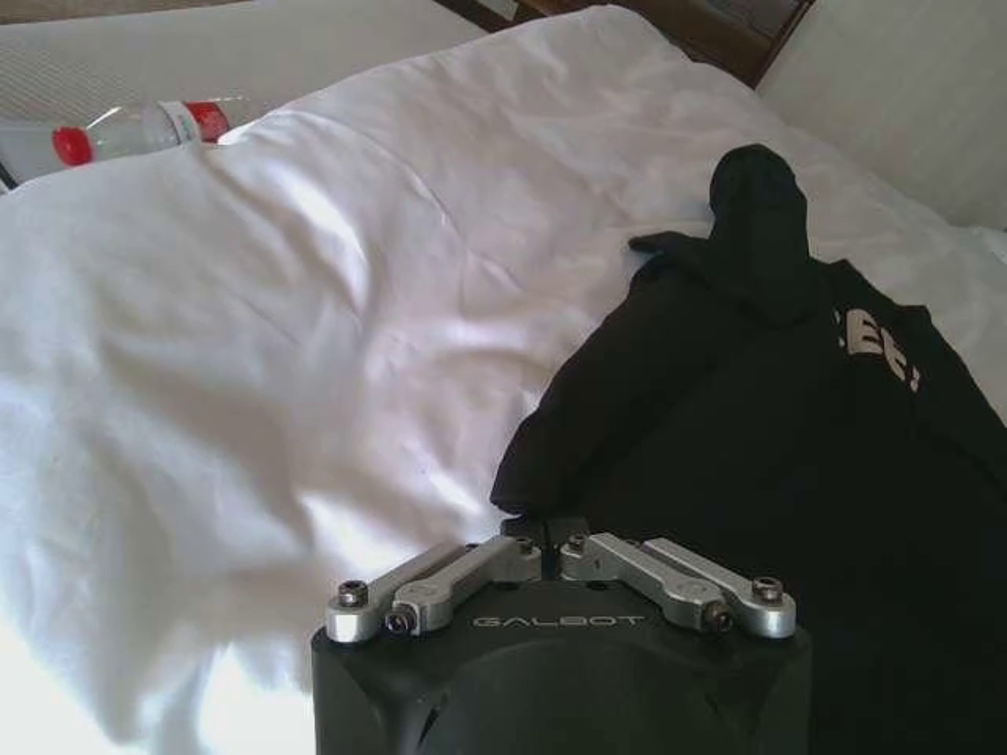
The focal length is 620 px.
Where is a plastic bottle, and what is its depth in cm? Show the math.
Location: (131, 129)
Edge pixels: (52, 143), (249, 110)
Size in the image = √((249 − 52)² + (143 − 110)²) = 200 px
Actual size ≈ 18.9 cm
Distance from the camera = focal length × actual size ÷ size in the image = 620 × 18.9 ÷ 200 = 58.6 cm
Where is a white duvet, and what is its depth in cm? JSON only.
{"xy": [280, 342], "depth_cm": 29.8}
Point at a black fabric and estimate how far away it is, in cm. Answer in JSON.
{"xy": [781, 420], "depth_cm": 43.2}
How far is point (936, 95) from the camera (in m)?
3.018
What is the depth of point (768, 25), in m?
2.674
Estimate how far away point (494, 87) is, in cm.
65.2
